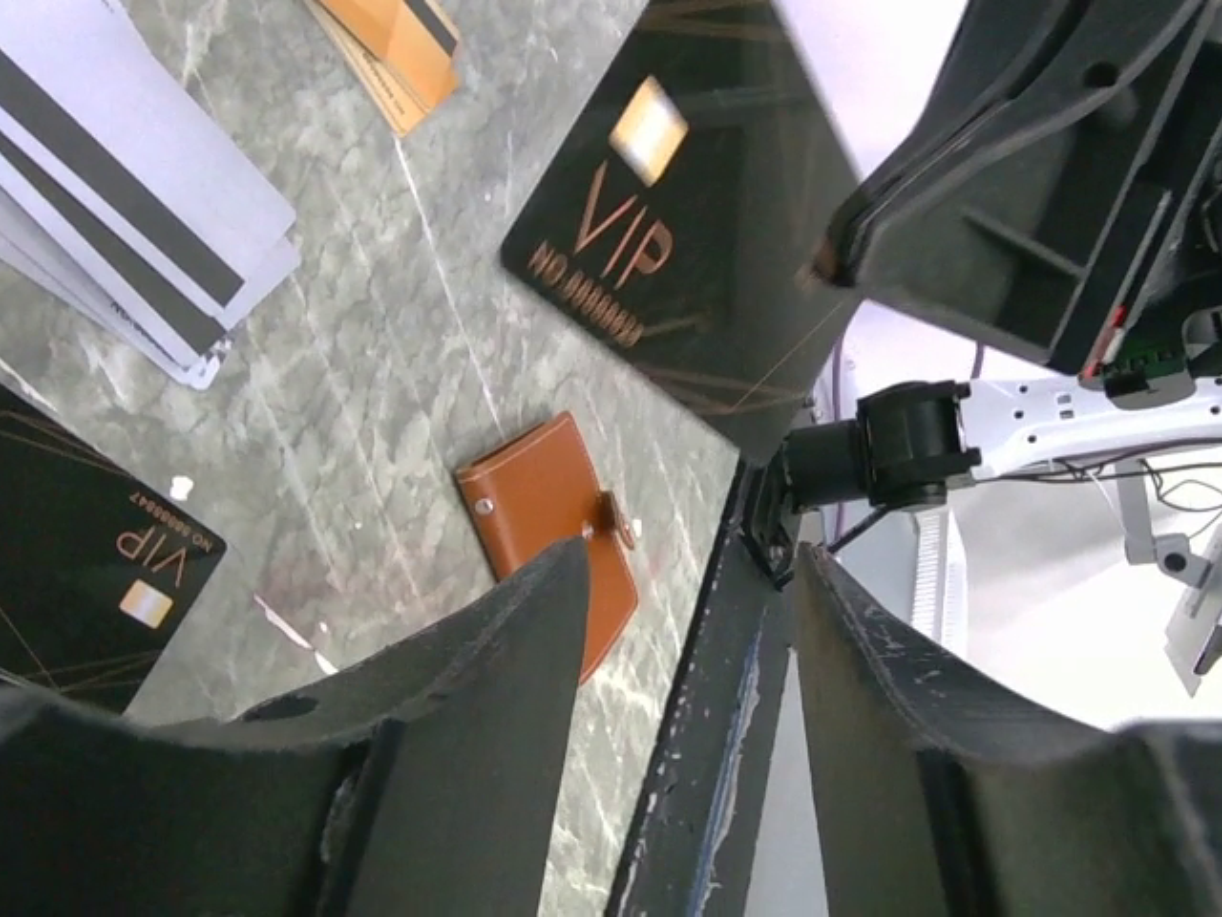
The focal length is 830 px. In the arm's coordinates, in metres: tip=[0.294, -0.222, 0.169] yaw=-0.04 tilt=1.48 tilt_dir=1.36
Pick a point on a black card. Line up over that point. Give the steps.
Black card: pixel (65, 564)
Going straight down, the gripper lands at: (166, 659)
Gap right in the image ≈ -0.033 m
Gap up in the image ≈ 0.015 m
Image right, in the arm's axes = (cos(yaw), sin(yaw)) = (cos(-0.04), sin(-0.04)) = (0.999, -0.040)
Image up, in the arm's axes = (-sin(yaw), cos(yaw)) = (0.040, 0.999)
Move = gap right × image right + gap up × image up = -0.033 × (0.999, -0.040) + 0.015 × (0.040, 0.999) = (-0.032, 0.016) m
Goal = tip + move = (0.294, -0.222) + (-0.032, 0.016) = (0.262, -0.206) m
Length of the move = √((-0.032)² + 0.016²) = 0.036 m
Already lined up (within 0.02 m)? 0.036 ≥ 0.02, so no
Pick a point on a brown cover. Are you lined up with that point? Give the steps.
Brown cover: pixel (537, 497)
Going straight down, the gripper lands at: (166, 659)
Gap right in the image ≈ 0.120 m
Gap up in the image ≈ 0.097 m
Image right, in the arm's axes = (cos(yaw), sin(yaw)) = (cos(-0.04), sin(-0.04)) = (0.999, -0.040)
Image up, in the arm's axes = (-sin(yaw), cos(yaw)) = (0.040, 0.999)
Move = gap right × image right + gap up × image up = 0.120 × (0.999, -0.040) + 0.097 × (0.040, 0.999) = (0.124, 0.092) m
Goal = tip + move = (0.294, -0.222) + (0.124, 0.092) = (0.418, -0.130) m
Length of the move = √(0.124² + 0.092²) = 0.154 m
Lined up (within 0.02 m)? 0.154 ≥ 0.02, so no
